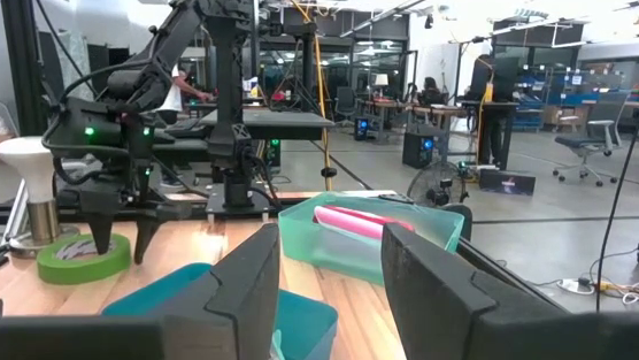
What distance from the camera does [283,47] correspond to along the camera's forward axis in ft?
15.67

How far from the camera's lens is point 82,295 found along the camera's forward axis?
455 mm

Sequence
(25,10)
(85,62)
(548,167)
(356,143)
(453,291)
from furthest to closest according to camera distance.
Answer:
(356,143) > (548,167) > (85,62) > (25,10) > (453,291)

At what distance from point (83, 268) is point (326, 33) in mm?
5566

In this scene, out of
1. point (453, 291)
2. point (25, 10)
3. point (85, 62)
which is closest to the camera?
point (453, 291)

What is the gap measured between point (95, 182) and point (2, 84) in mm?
5182

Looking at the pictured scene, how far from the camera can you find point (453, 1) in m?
5.18

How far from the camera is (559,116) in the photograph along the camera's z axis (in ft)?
17.38

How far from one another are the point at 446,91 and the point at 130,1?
4.54 metres

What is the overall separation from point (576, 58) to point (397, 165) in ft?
9.95

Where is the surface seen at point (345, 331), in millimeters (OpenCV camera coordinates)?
(28, 168, 416)

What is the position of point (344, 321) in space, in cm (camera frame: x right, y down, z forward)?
(2.8, 16.4, 43.5)

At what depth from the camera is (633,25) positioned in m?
5.02

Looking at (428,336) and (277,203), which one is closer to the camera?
(428,336)

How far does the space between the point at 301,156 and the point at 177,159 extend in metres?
3.82

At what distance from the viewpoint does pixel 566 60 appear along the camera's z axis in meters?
5.38

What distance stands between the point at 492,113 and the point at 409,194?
174.1cm

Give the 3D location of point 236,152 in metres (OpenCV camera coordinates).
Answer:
(-0.159, -0.053, 0.700)

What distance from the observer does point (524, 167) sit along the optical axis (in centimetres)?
499.6

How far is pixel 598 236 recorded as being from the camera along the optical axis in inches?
116.36

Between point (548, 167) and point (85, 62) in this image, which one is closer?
point (85, 62)

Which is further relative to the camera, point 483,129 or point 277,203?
point 483,129

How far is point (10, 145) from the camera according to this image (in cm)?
51.7
